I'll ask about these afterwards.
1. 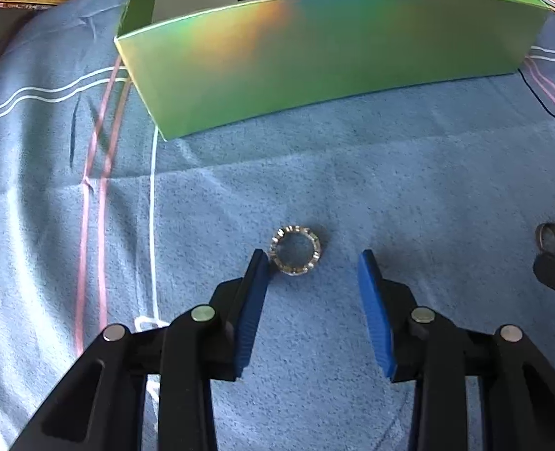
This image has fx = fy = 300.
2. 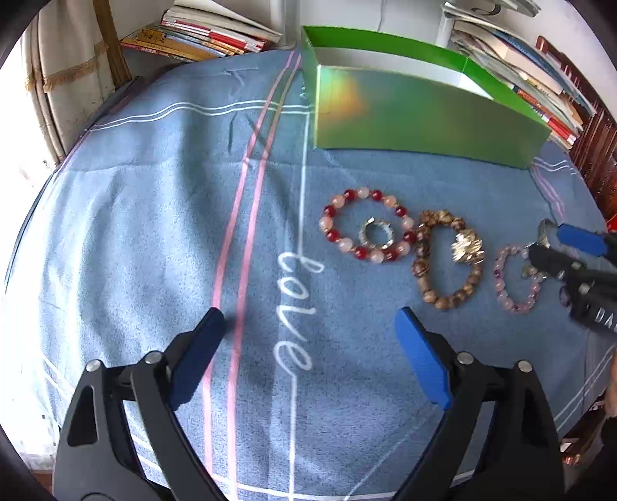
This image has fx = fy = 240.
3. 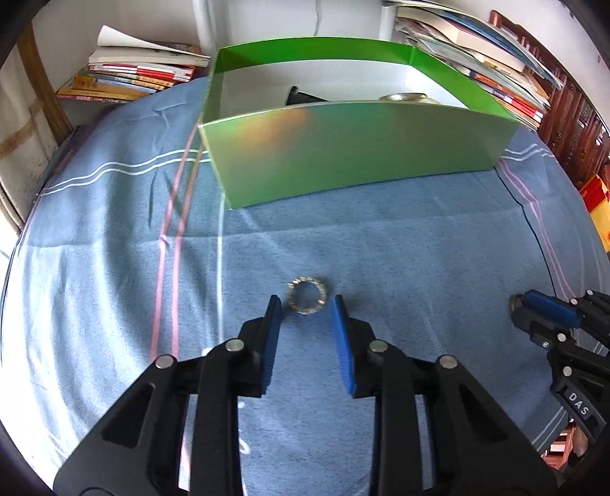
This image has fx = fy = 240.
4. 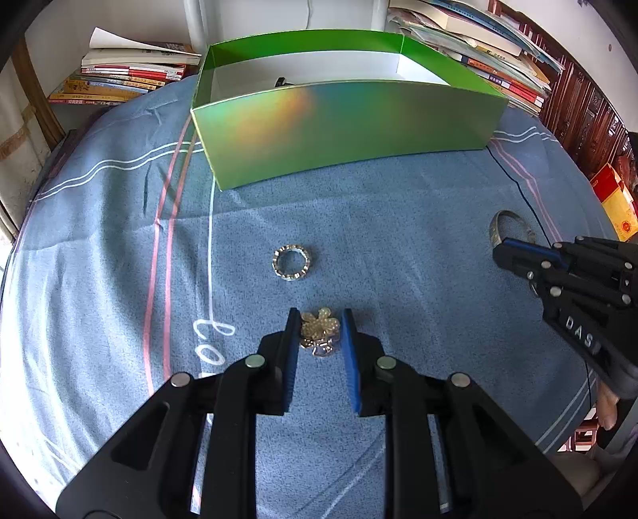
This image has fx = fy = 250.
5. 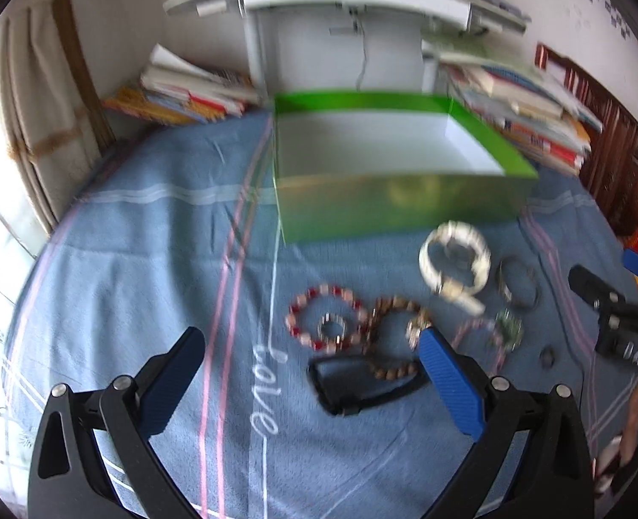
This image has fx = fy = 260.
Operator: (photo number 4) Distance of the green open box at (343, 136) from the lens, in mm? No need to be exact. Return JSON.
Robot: {"value_mm": 158}
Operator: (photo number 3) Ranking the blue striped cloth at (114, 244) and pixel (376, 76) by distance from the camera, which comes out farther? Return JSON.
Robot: {"value": "pixel (376, 76)"}
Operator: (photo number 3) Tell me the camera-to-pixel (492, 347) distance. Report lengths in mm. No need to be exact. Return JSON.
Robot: {"value_mm": 109}
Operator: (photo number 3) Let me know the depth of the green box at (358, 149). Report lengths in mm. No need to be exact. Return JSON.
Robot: {"value_mm": 138}
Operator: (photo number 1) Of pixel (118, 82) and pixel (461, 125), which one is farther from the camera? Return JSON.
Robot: {"value": "pixel (118, 82)"}
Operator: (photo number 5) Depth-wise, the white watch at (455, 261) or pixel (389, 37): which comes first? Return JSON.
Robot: {"value": "white watch at (455, 261)"}
